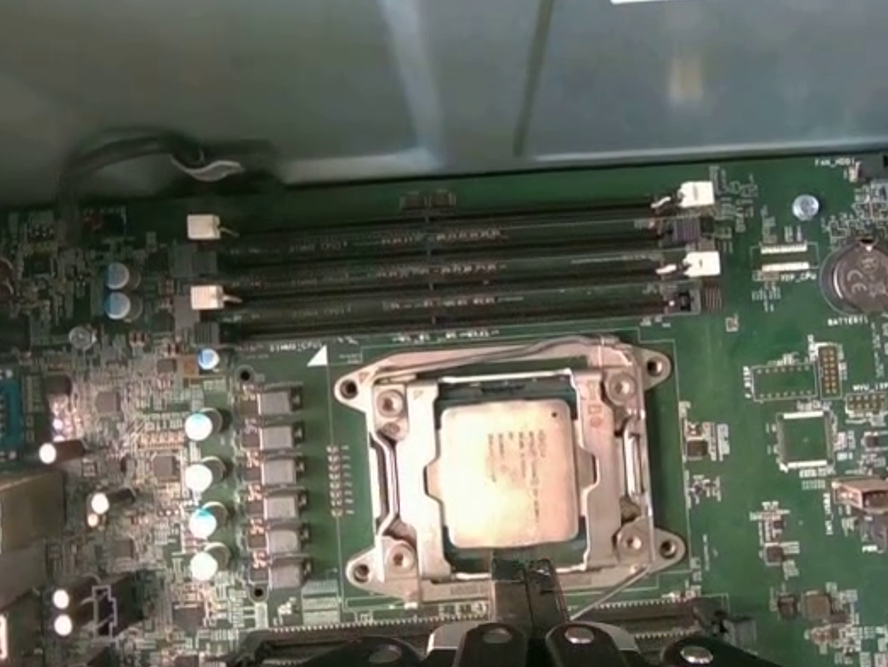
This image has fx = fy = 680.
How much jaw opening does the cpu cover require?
~0.044 meters.
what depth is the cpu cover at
~0.198 meters.
